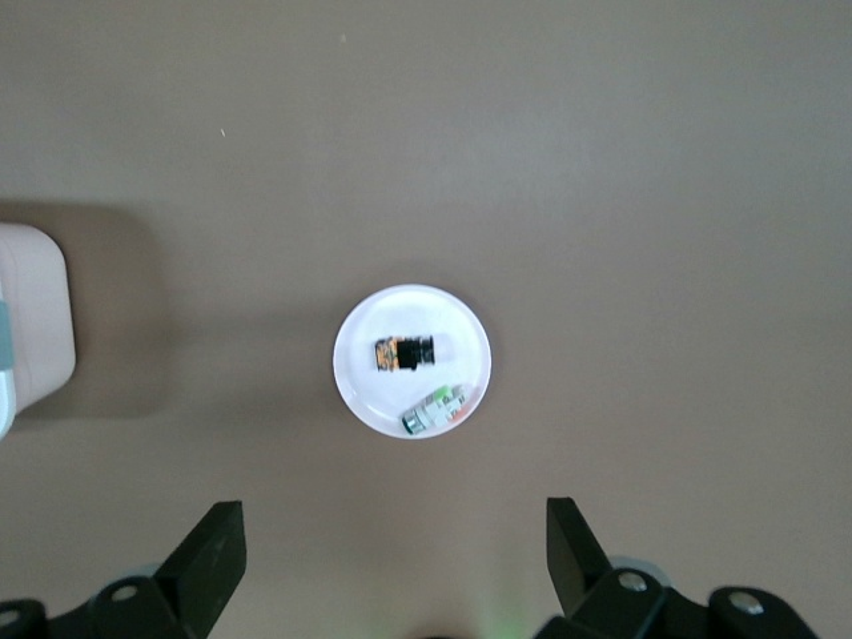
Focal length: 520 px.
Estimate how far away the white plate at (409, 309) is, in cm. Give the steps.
Real size ~ 18.4 cm
Opposite edges: (333, 362), (490, 362)
Size in pixels = 490 - 333 = 157 px
Depth = focal length * real size / size in pixels = 520 * 18.4 / 157 = 60.9 cm
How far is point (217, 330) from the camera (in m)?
0.61
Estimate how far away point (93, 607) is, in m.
0.10
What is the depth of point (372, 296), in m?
0.59
